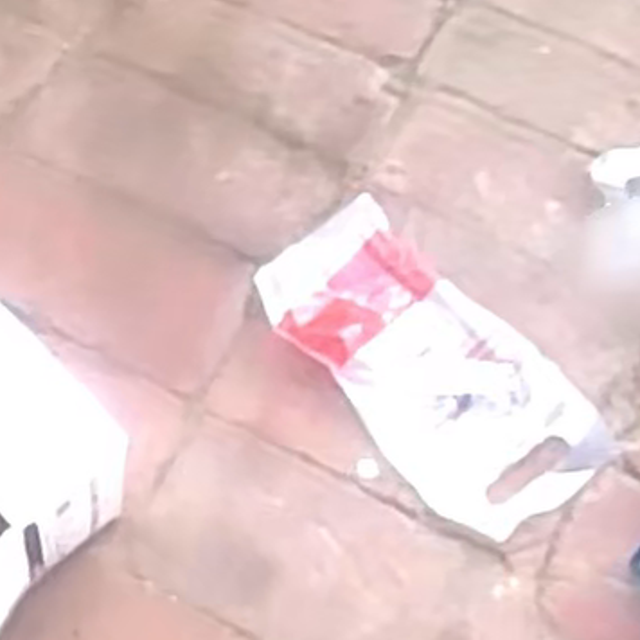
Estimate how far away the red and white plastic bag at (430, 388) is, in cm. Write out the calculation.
Edge pixels: (307, 234), (560, 506)
True size ≈ 24.0 cm
Size in the image = √((560 − 307)² + (506 − 234)²) = 371 px
Focal length ≈ 1280 px
Depth = focal length × true size / size in the image = 1280 × 24.0 / 371 = 82.8 cm
